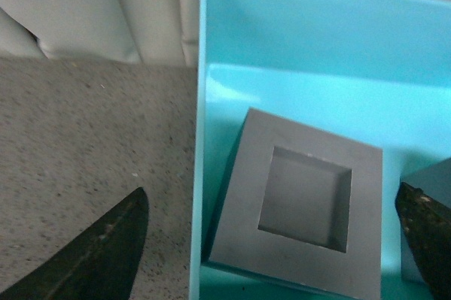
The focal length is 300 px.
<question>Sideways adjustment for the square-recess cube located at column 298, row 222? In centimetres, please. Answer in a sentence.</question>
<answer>Seen from the wrist camera, the square-recess cube located at column 298, row 222 is offset from the fingertips by 2.2 cm right.</answer>
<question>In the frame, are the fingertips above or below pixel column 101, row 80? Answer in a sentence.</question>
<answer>In the frame, the fingertips are below pixel column 101, row 80.</answer>
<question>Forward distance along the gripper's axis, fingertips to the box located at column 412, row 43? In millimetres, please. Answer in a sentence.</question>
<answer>Depth-wise, along the approach, the box located at column 412, row 43 lies in front of the fingers by 206 mm.</answer>
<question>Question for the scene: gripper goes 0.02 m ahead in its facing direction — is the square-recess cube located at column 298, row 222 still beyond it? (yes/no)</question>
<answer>yes</answer>
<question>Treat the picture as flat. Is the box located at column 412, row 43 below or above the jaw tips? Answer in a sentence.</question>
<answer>The box located at column 412, row 43 appears above the jaw tips in the picture.</answer>
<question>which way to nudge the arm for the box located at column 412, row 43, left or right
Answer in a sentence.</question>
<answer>Horizontally, the box located at column 412, row 43 is offset from the gripper to the right.</answer>
